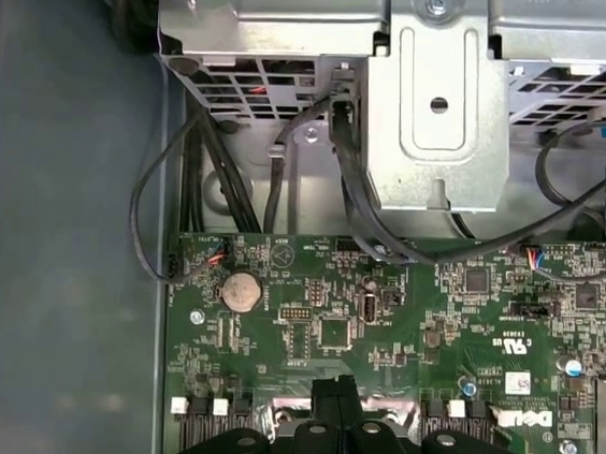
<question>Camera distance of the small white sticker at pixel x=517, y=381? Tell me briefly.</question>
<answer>Estimated at 8.7 inches.</answer>
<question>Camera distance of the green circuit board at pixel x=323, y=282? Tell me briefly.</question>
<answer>Estimated at 8.8 inches.</answer>
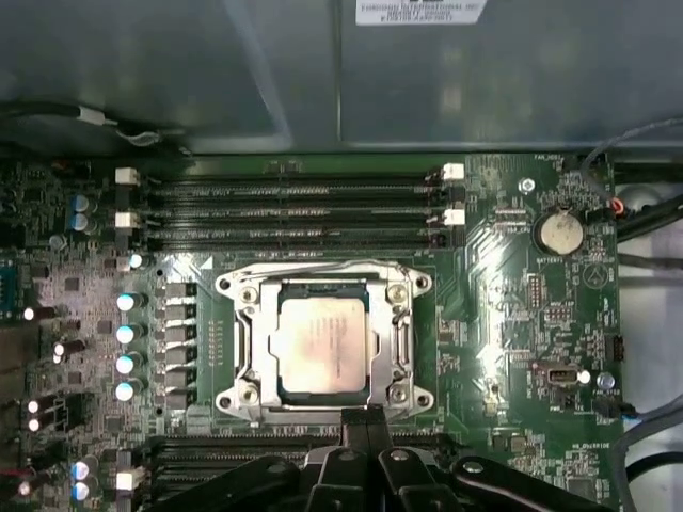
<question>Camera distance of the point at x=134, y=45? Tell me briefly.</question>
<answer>Estimated at 4.6 inches.</answer>
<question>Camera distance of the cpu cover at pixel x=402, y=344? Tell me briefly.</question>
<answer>Estimated at 7.7 inches.</answer>
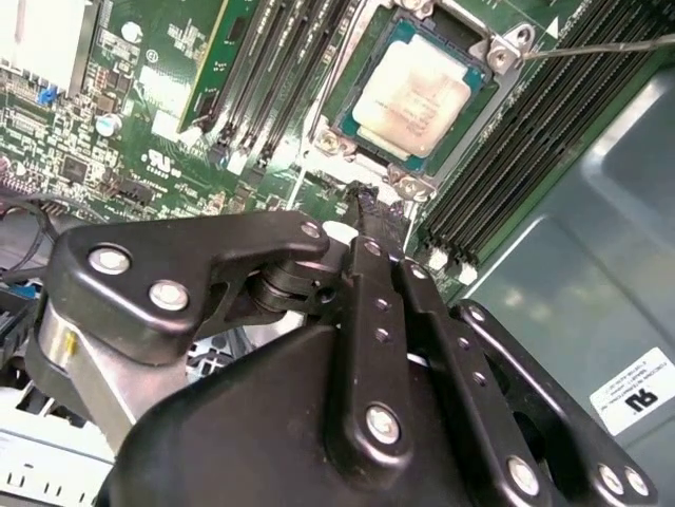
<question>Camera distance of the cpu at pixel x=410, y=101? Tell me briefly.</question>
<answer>Estimated at 7.4 inches.</answer>
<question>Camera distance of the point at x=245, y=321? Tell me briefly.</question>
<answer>Estimated at 4.2 inches.</answer>
